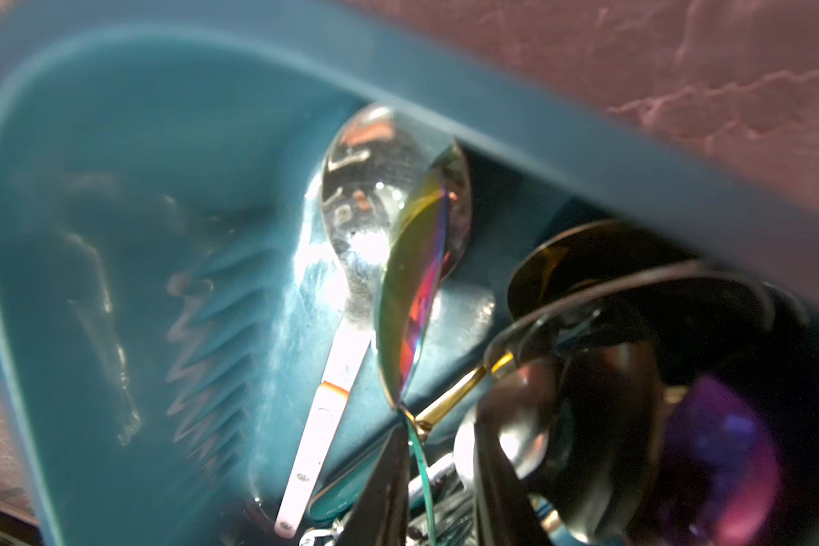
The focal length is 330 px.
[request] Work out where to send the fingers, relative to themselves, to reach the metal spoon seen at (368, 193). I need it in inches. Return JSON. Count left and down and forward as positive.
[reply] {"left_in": 0.8, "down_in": -2.5, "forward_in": 0.8}
